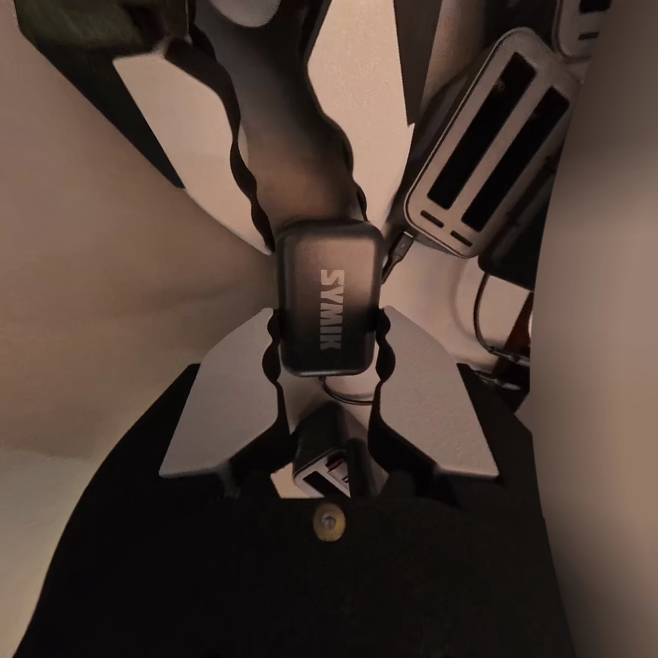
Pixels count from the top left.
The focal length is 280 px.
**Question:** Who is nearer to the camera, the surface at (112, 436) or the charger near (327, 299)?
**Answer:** charger near (327, 299)

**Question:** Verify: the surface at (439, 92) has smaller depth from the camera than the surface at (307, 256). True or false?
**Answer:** false

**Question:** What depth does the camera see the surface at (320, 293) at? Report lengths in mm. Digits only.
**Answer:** 123

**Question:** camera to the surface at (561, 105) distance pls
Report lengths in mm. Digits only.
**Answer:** 111

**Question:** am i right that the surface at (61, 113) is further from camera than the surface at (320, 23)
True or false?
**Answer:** true

